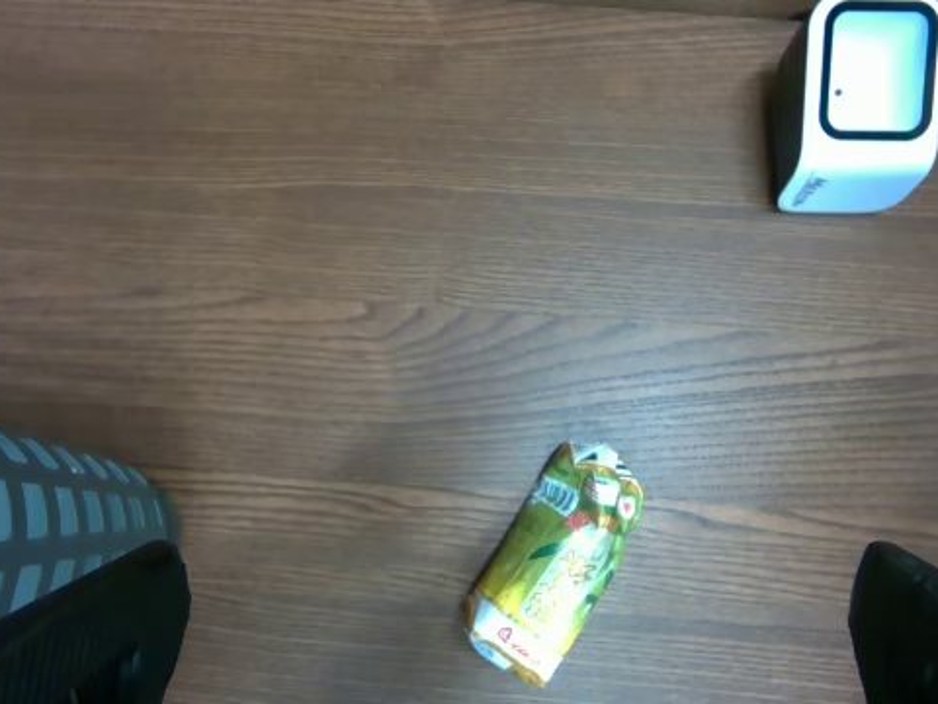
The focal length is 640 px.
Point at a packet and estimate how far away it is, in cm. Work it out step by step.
Location: (552, 568)
Edges: (494, 664), (617, 458)
Apparent size = √((617 - 494)² + (664 - 458)²) = 240 px
Physical size ≈ 13.7 cm
Depth = focal length × physical size / apparent size = 640 × 13.7 / 240 = 36.5 cm
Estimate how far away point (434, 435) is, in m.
0.42
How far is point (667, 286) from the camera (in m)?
0.45
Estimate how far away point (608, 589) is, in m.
0.40
